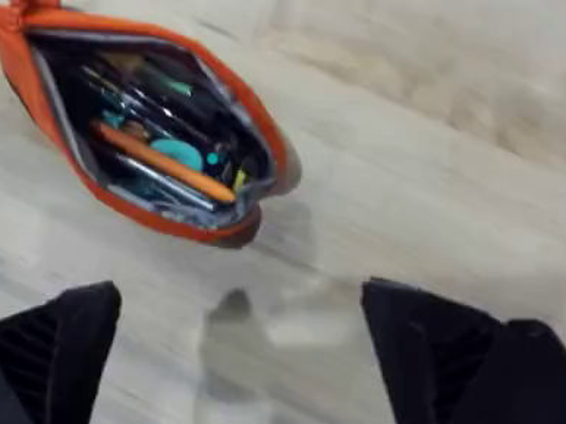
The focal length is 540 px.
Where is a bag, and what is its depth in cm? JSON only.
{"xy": [144, 123], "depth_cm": 36.7}
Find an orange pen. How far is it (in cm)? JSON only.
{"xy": [164, 165], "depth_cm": 34.9}
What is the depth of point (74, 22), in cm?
30.9
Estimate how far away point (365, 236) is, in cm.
37.8
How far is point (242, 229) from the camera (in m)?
0.389
